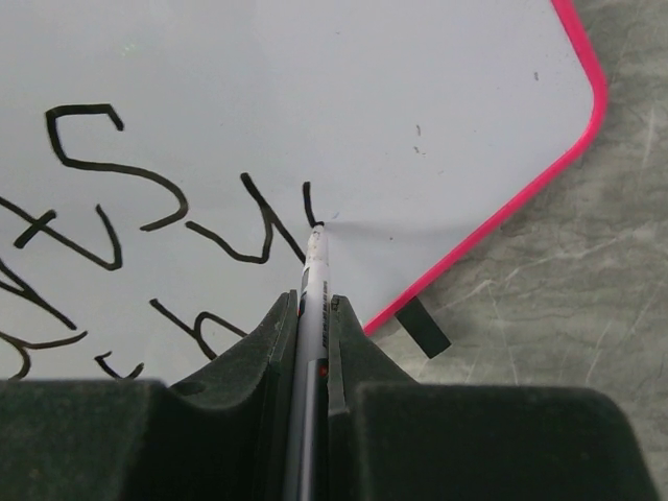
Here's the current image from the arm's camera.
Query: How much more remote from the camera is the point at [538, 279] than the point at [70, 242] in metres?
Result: 0.049 meters
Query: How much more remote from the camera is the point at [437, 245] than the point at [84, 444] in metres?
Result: 0.171 meters
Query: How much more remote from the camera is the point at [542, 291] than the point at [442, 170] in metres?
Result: 0.034 meters
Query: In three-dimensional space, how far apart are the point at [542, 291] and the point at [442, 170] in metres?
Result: 0.085 meters
